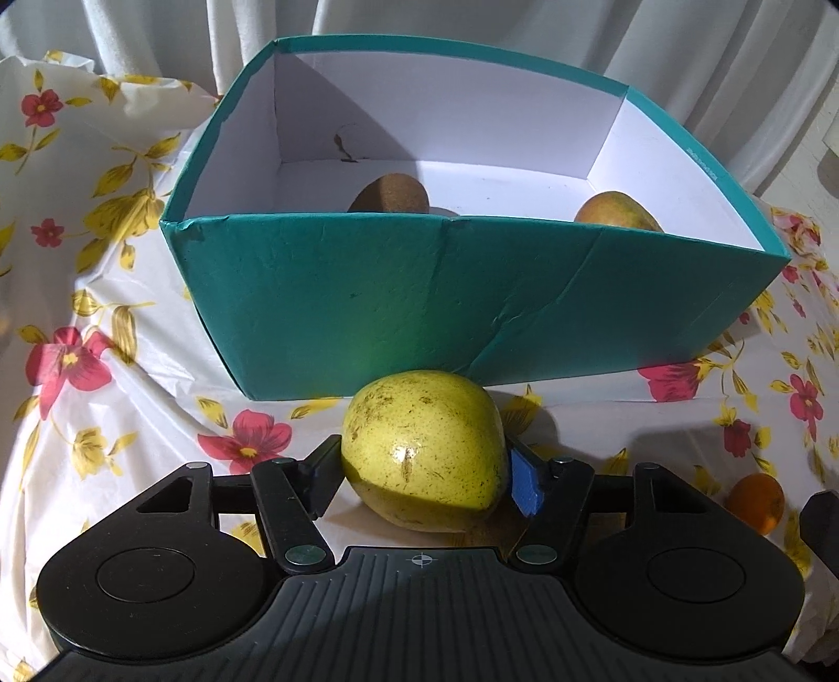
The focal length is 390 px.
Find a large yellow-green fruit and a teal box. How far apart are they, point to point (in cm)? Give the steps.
Large yellow-green fruit: pixel (423, 453), depth ≈ 11.1 cm
Teal box: pixel (315, 299), depth ≈ 11.7 cm
Gap across the image ≈ 5.6 cm
Depth gap = 11.7 - 11.1 = 0.6 cm
Straight-line distance = √(gap across the image² + depth gap²) = √(5.6² + 0.6²) = 5.6 cm
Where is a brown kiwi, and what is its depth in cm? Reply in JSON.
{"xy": [397, 192], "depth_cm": 21.1}
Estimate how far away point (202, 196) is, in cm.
11.3
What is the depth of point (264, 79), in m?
0.187
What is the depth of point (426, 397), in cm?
12.2
